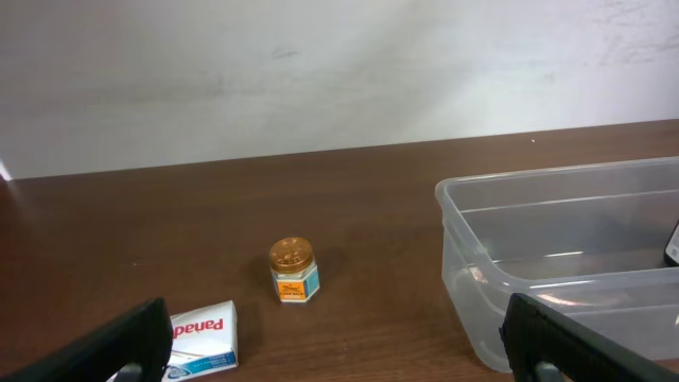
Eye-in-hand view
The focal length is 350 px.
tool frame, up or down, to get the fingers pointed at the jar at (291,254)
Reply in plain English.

Move down.

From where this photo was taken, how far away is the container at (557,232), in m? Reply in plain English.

Depth: 0.324 m.

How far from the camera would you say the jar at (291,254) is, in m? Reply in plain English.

It's 0.298 m away.

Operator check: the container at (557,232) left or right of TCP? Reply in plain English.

Right, that's it.

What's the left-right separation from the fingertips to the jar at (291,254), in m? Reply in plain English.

I'd say 0.043 m left.

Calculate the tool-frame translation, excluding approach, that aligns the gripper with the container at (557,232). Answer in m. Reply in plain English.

Shift 0.206 m right and 0.105 m down.

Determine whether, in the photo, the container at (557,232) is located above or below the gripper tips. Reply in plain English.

The container at (557,232) appears above the gripper tips in the photo.

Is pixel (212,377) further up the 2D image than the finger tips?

No.

